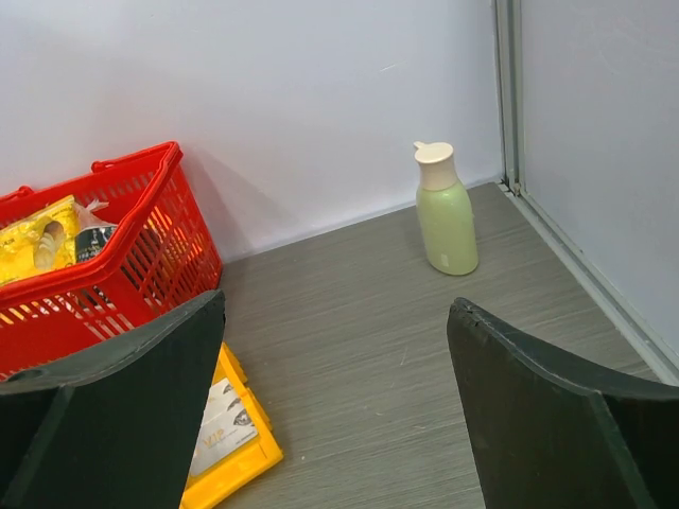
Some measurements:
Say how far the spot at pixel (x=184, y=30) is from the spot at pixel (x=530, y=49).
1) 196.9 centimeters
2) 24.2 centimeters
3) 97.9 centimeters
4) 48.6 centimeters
4
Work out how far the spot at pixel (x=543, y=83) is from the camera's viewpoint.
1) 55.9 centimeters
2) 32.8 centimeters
1
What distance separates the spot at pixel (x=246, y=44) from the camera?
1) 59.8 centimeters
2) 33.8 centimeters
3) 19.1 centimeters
1
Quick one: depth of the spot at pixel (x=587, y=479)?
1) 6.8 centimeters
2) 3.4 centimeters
1
